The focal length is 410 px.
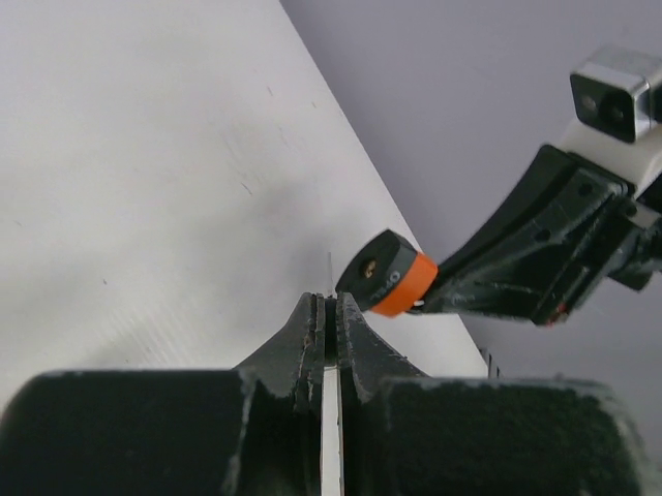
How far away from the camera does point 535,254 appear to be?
24.4 centimetres

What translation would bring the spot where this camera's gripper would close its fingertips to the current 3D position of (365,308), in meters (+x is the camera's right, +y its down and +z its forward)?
(0.018, 0.012, 0.064)

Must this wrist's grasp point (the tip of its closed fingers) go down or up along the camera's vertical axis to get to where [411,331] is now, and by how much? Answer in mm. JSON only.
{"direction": "down", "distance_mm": 74}

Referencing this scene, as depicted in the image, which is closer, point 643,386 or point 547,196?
point 547,196

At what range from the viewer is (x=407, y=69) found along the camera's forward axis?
0.57m

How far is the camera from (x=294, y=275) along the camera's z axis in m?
0.34

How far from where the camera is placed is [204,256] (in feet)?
0.89

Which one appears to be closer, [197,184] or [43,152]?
[43,152]

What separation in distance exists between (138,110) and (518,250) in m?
0.26

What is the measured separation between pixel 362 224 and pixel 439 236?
211mm

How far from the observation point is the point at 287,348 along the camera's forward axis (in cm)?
9.1

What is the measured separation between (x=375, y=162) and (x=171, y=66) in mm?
369

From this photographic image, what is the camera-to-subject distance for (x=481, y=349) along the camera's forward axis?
697mm

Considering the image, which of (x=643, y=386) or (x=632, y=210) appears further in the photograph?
(x=643, y=386)

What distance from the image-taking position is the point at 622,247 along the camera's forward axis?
0.23 meters

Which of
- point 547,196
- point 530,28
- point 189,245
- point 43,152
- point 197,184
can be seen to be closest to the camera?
point 43,152

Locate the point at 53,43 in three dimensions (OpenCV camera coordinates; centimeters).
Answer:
(-16.6, -12.5, 24.0)

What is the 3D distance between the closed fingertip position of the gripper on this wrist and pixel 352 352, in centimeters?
6.2

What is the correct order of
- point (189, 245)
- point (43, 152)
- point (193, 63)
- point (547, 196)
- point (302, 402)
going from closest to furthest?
point (302, 402)
point (43, 152)
point (547, 196)
point (189, 245)
point (193, 63)

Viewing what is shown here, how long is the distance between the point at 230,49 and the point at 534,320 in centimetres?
36.4

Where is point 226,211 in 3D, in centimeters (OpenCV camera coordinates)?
(-7.9, -3.1, 30.4)

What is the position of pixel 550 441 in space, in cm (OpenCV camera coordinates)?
(1.7, 1.4, 3.0)

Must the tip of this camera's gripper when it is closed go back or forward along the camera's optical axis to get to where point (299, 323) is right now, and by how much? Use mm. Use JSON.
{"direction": "back", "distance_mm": 42}

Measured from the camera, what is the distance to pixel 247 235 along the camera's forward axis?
31.4 cm

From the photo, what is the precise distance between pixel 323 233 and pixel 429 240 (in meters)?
0.30

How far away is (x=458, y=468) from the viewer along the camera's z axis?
0.03 meters

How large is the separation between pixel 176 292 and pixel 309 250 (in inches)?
5.96
